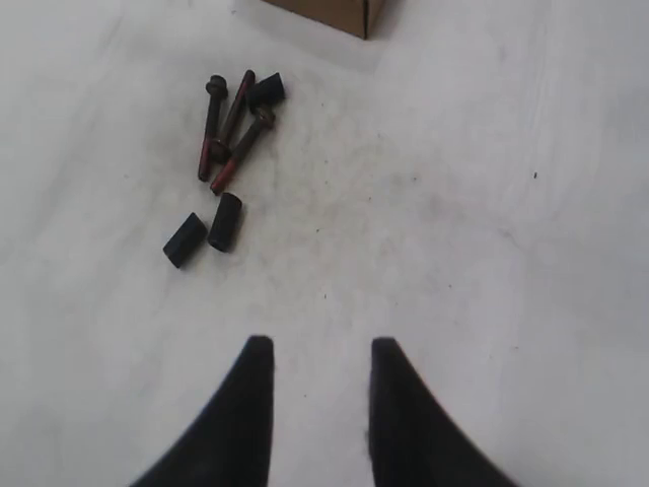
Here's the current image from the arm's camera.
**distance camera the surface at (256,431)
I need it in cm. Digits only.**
9.3

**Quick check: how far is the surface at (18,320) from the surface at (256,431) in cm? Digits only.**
35.6

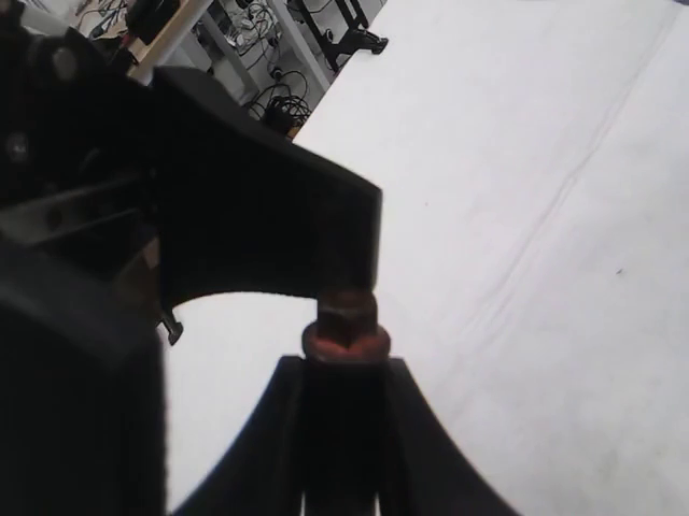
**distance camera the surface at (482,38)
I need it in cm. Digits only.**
51.4

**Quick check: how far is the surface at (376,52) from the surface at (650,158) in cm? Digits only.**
35.7

